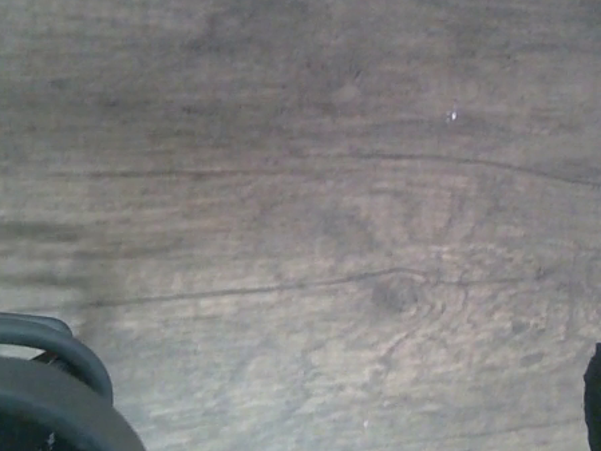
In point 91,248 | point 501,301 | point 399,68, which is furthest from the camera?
point 501,301

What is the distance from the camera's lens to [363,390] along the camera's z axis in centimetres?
19.1

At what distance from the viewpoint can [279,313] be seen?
180 millimetres

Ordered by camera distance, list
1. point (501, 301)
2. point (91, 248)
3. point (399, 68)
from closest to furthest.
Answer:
point (91, 248) < point (399, 68) < point (501, 301)

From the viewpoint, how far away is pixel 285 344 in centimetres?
18.2

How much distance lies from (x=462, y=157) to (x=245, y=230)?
86mm

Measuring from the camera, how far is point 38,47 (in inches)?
5.99

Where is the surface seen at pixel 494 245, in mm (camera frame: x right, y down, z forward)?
(76, 8, 200)

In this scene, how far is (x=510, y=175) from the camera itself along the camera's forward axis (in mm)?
200

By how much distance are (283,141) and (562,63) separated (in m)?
0.122

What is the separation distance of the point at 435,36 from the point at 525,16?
42mm

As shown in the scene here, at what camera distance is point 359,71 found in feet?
0.587

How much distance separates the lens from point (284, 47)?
0.171 m

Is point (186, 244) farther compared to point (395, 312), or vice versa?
point (395, 312)

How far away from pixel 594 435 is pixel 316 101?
0.412 ft

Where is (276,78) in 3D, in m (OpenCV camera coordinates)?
(-0.008, -0.049, 0.172)

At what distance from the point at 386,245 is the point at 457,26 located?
0.086 m

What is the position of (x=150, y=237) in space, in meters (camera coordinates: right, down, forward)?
(-0.046, 0.004, 0.166)

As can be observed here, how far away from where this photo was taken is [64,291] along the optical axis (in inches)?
6.35

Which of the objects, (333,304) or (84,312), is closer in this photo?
(84,312)

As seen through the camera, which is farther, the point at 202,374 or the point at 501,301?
the point at 501,301

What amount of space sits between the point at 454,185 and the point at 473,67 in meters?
0.045

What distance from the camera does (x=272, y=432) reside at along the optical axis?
0.183 meters
